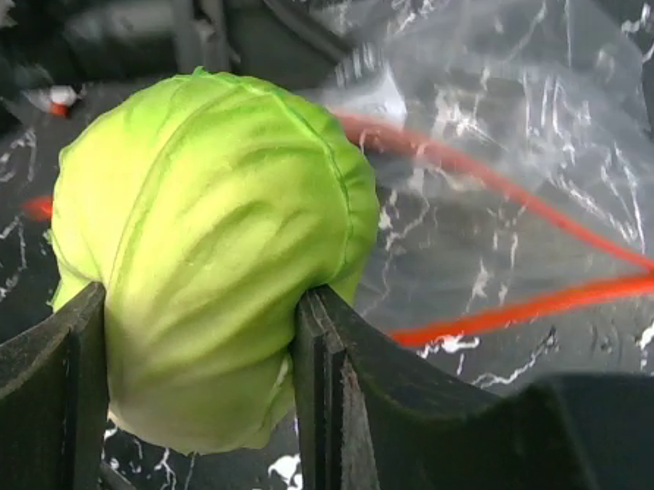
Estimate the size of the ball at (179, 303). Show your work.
Real span: about 8.7 cm
Edges: (133, 434), (259, 80)
Span in pixels = sqrt((259 - 133)^2 + (434 - 80)^2) = 376 px
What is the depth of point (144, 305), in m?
0.118
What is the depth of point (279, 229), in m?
0.120
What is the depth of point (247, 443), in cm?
14.0
